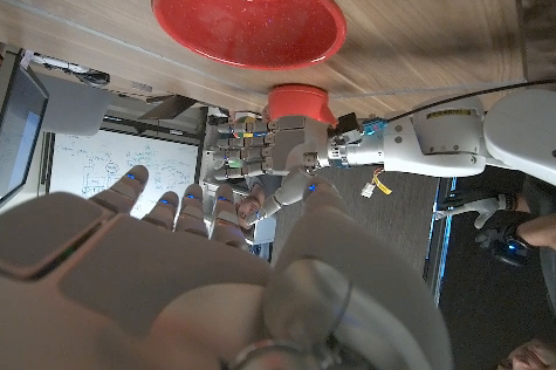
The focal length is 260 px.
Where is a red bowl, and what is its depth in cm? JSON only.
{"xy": [245, 8], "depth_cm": 26.8}
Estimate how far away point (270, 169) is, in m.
0.421
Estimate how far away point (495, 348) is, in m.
1.398
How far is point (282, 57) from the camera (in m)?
0.288
